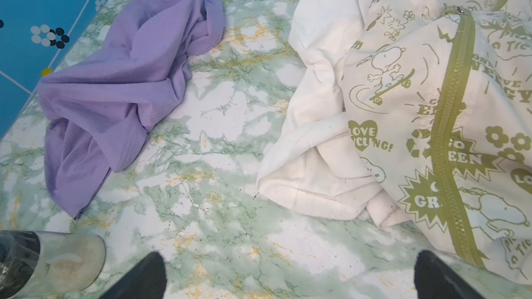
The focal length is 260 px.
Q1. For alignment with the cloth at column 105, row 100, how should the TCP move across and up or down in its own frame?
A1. Left: 28.5 cm / down: 7.1 cm.

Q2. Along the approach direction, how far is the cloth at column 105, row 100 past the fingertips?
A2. 31.5 cm.

